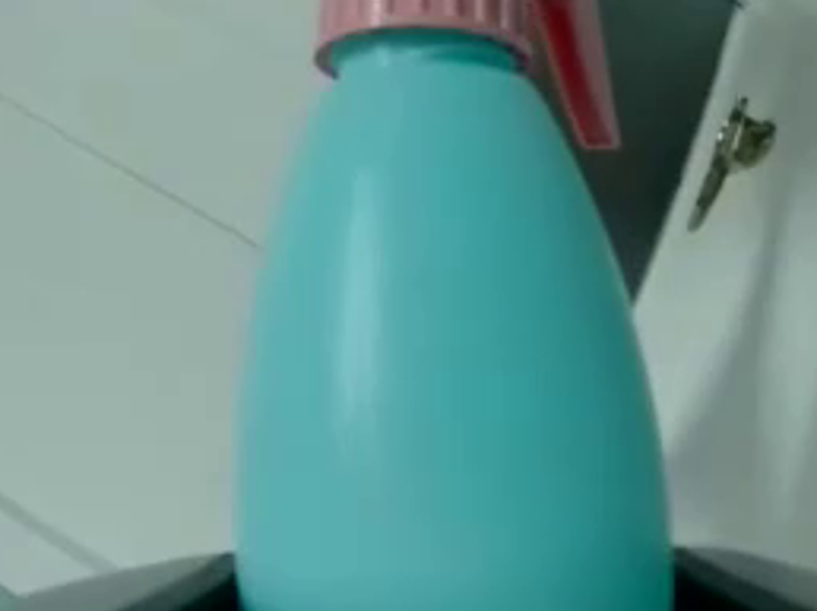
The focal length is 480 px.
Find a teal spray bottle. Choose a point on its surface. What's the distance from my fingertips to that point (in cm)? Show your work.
Where the fingertips would meet: at (472, 537), depth: about 11.0 cm
Teal spray bottle: at (451, 479), depth: about 6.4 cm
Ahead = object depth - fingertip depth = 6.4 - 11.0 = -4.6 cm
Right of the fingertips: about -0.6 cm
Down from the fingertips: about -3.1 cm
Straight-line distance = sqrt(ahead^2 + right^2 + down^2) = sqrt((-4.6)^2 + (-0.6)^2 + (-3.1)^2) = 5.6 cm
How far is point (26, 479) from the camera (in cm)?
47.1
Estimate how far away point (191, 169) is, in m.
0.579
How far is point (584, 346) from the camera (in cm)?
7.1
